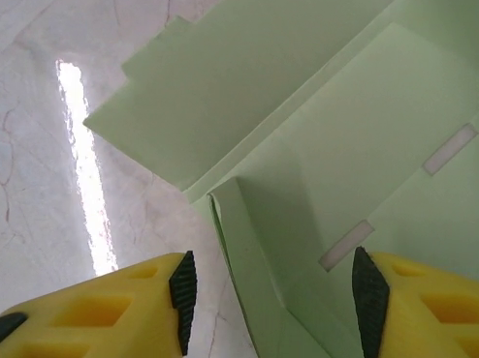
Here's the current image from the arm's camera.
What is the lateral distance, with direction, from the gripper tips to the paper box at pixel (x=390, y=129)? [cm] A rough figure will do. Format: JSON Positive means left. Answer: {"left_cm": -4}
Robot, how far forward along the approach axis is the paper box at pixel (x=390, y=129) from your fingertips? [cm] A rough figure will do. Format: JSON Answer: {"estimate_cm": 4}
